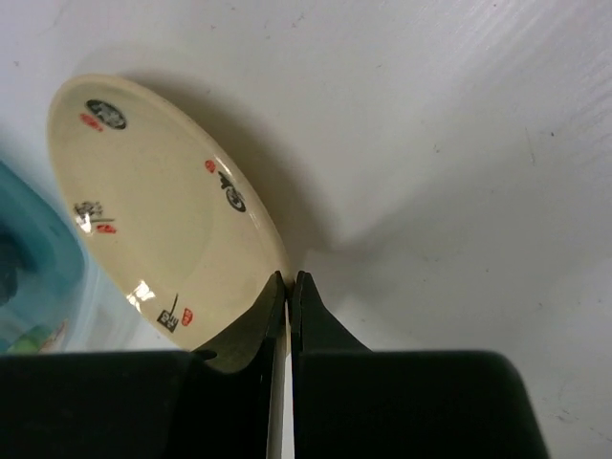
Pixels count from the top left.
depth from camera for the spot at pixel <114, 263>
~21.1 centimeters
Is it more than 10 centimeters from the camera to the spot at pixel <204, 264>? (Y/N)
Y
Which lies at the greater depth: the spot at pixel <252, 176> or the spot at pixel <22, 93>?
The spot at pixel <22, 93>
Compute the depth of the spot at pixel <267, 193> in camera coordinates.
~15.3 centimeters
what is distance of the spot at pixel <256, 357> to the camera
~7.1 centimeters
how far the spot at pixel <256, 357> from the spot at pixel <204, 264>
~12.6 centimeters
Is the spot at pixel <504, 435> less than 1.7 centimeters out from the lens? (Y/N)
N
